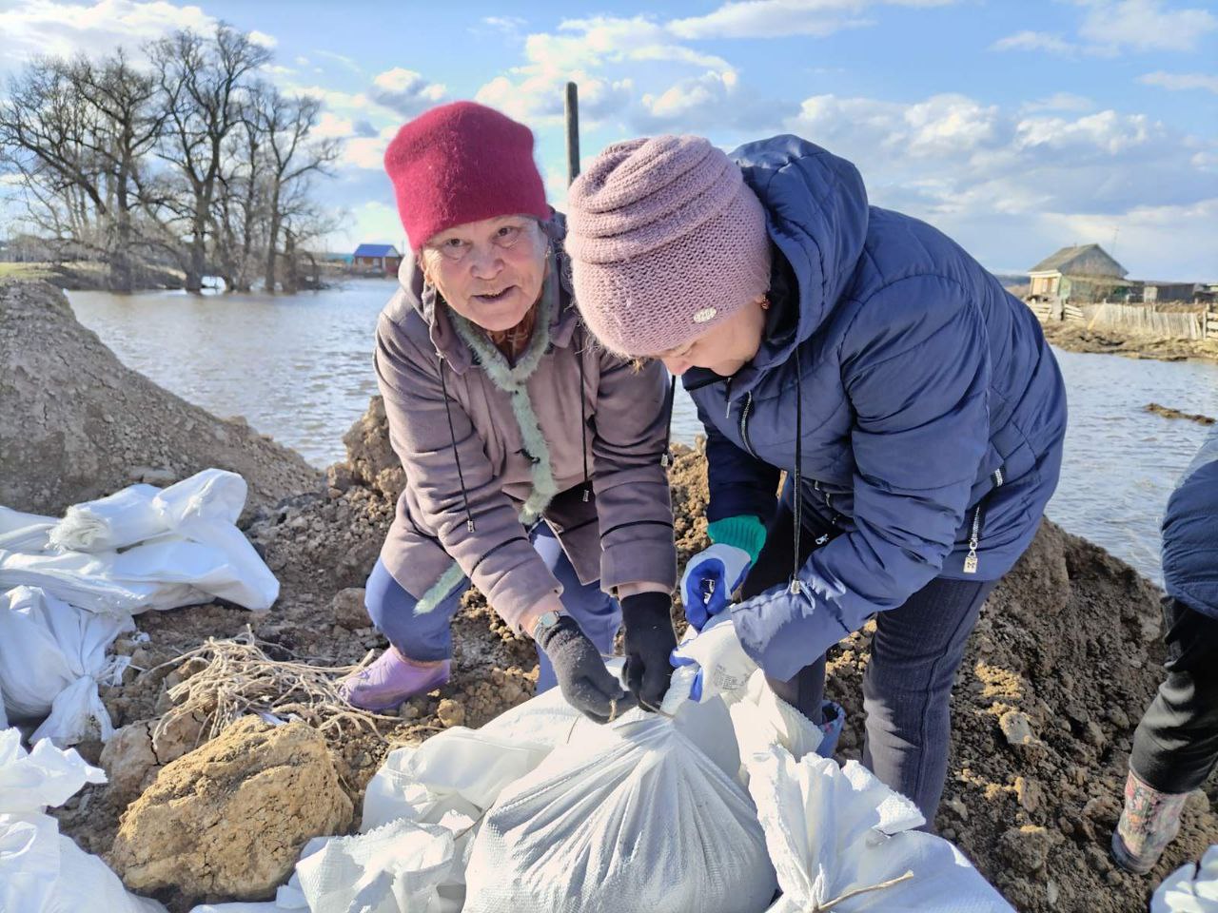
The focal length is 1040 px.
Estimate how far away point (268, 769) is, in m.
1.26
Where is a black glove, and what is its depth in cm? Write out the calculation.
Pixel: (648, 647)
Opposite edges: (648, 593), (648, 709)
Size in pixels = 709 - 593 = 116 px
Physical size ≈ 14.6 cm
Distance = focal length × physical size / size in pixels = 1040 × 14.6 / 116 = 130.9 cm
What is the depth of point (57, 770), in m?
1.19
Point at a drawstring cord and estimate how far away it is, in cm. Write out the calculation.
Pixel: (799, 470)
Opposite edges: (796, 348), (796, 592)
Size in pixels = 592 - 348 = 244 px
Physical size ≈ 27.1 cm
Distance = focal length × physical size / size in pixels = 1040 × 27.1 / 244 = 115.5 cm
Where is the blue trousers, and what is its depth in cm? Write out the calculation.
Pixel: (891, 668)
Opposite edges: (786, 487), (942, 794)
Size in pixels = √((942 - 786)² + (794 - 487)²) = 344 px
Physical size ≈ 42.1 cm
Distance = focal length × physical size / size in pixels = 1040 × 42.1 / 344 = 127.3 cm
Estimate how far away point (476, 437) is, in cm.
140.7
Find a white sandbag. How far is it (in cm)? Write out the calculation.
Pixel: (446, 776)
Opposite edges: (365, 803), (551, 747)
Size in pixels = √((551 - 365)² + (803 - 747)²) = 194 px
Physical size ≈ 24.5 cm
Distance = focal length × physical size / size in pixels = 1040 × 24.5 / 194 = 131.3 cm
